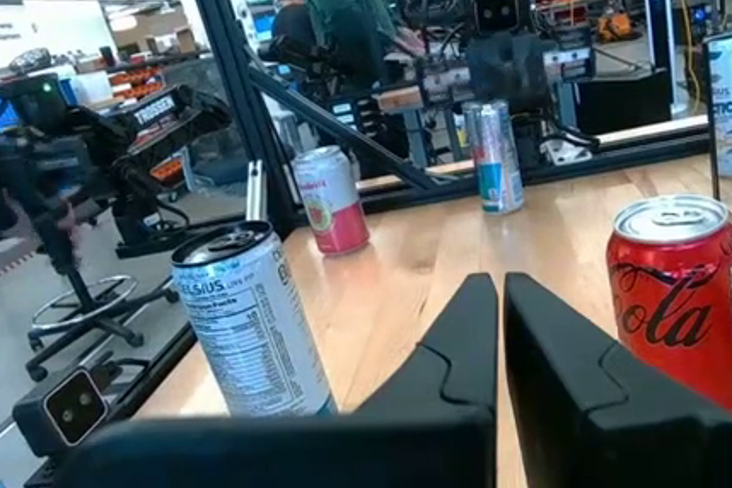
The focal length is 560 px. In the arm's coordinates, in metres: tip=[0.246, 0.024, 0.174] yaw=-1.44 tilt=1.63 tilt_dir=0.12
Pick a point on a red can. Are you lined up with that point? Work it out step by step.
Red can: pixel (679, 296)
Where the gripper would land if lowered straight down: below the image
Error right in the image ≈ 0.085 m
Error up in the image ≈ 0.134 m
Image right, in the arm's axes = (cos(yaw), sin(yaw)) = (cos(-1.44), sin(-1.44)) = (0.130, -0.991)
Image up, in the arm's axes = (-sin(yaw), cos(yaw)) = (0.991, 0.130)
Move = error right × image right + error up × image up = 0.085 × (0.130, -0.991) + 0.134 × (0.991, 0.130) = (0.144, -0.067) m
Target = tip + move = (0.246, 0.024) + (0.144, -0.067) = (0.390, -0.043) m
Length of the move = √(0.144² + (-0.067)²) = 0.159 m
Lined up (within 0.02 m)? 0.159 ≥ 0.02, so no
